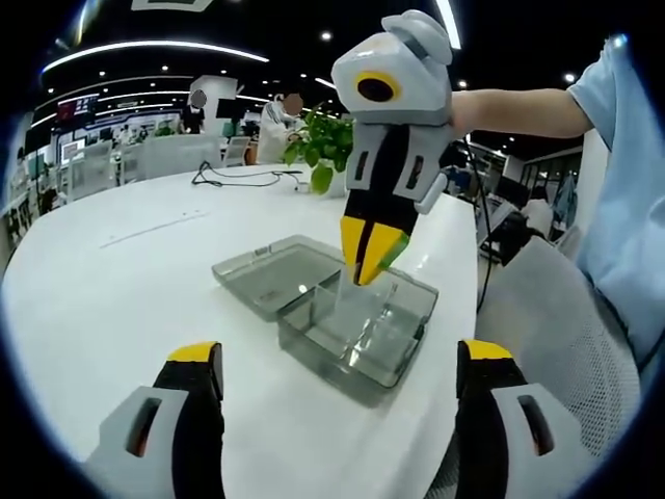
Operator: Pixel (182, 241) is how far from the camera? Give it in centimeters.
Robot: Approx. 31.9 centimeters
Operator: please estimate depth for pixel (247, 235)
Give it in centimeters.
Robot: Approx. 38.8 centimeters
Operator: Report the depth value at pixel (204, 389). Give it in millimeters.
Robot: Approx. 57 millimeters
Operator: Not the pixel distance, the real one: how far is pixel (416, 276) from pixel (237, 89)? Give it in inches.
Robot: Approx. 231.5 inches
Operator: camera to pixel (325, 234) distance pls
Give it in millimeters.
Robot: Approx. 453 millimeters
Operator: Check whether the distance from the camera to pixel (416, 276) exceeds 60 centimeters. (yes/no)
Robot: No
